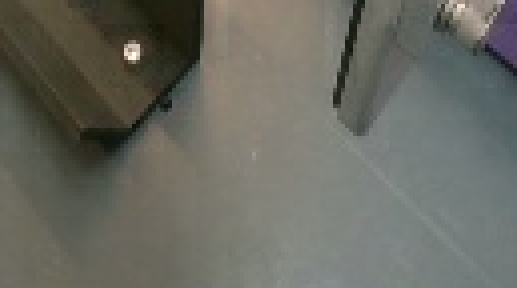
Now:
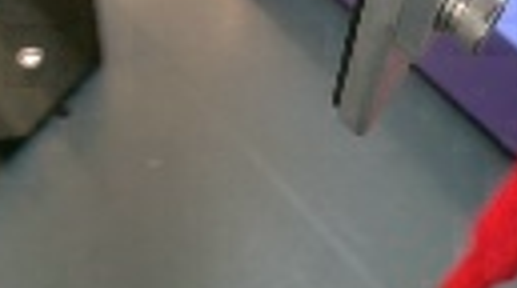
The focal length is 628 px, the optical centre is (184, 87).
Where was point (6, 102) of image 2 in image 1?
[110, 94]
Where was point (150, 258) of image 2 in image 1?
[257, 244]
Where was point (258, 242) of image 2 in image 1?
[361, 229]
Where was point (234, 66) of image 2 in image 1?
[327, 60]
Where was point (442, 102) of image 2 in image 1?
out of view
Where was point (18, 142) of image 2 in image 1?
[124, 133]
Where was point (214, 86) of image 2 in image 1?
[309, 79]
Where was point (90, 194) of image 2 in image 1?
[195, 182]
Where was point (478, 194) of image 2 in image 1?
out of view
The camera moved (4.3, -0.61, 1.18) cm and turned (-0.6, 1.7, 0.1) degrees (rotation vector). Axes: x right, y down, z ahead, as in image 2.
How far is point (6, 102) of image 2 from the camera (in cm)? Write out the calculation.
In image 1: (110, 94)
Lens distortion: small
With the camera's turn undone = (110, 94) rotated by (0.6, -1.7, -0.1) degrees = (91, 88)
Shift in x = 91 - 6 = 85 px
Pixels from centre = 91 - 184 = -93 px
Depth = (focal length × move right - pixels from centre × move ahead) / shift = (628 × 4.3 - (-93) × 1.18) / 85 = (2700.4 - (-109.74)) / 85 = 2810.14 / 85 = 33.1 cm
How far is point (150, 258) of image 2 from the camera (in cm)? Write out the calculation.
In image 1: (257, 244)
Lens distortion: small, but non-square pixels can throw off triangulation
Estimated depth ≈ 30.0 cm
